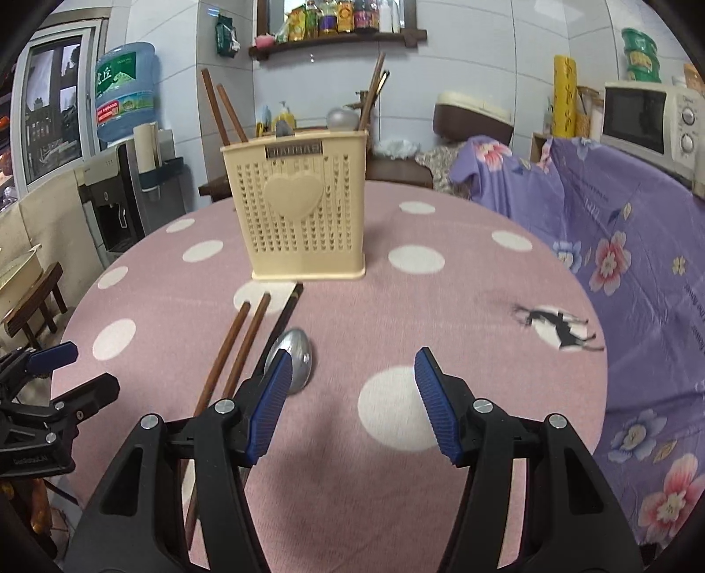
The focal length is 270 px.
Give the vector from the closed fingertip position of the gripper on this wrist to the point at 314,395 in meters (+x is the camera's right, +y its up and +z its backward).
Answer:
(-0.029, -0.043, -0.052)

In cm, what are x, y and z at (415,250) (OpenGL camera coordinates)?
(8.3, 4.6, -35.6)

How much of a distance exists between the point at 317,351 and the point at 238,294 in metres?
0.128

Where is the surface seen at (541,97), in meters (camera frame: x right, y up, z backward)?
(0.829, 0.824, -0.755)

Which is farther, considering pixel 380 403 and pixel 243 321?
pixel 243 321

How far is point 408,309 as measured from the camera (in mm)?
256

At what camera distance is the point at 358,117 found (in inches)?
10.03

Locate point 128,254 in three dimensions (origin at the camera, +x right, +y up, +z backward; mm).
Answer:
(-448, 60, -400)

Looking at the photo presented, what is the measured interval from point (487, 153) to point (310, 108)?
0.813 m

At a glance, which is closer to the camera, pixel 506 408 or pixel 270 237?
pixel 506 408

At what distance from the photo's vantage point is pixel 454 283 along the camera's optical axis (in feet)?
0.948

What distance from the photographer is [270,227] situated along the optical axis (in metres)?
0.268

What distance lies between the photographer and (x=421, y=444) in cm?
14.6

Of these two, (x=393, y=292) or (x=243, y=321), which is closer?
(x=243, y=321)

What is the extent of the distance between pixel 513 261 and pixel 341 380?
0.286 m

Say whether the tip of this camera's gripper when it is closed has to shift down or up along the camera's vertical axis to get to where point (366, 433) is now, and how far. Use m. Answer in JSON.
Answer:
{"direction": "down", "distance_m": 0.060}

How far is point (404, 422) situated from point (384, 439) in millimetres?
19

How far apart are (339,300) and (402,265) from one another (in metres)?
0.098

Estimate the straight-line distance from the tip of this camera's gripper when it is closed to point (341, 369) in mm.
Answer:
78

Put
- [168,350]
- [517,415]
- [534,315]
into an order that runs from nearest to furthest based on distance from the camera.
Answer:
[517,415]
[168,350]
[534,315]

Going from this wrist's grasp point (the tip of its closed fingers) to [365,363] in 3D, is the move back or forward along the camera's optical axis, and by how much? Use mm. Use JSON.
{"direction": "forward", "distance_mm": 75}

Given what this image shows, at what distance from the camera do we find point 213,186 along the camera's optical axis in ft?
2.647

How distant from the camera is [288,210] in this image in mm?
254

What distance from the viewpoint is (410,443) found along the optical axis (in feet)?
0.486

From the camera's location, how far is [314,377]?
7.67 inches

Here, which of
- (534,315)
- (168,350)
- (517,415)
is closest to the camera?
(517,415)

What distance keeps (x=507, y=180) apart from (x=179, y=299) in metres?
0.747
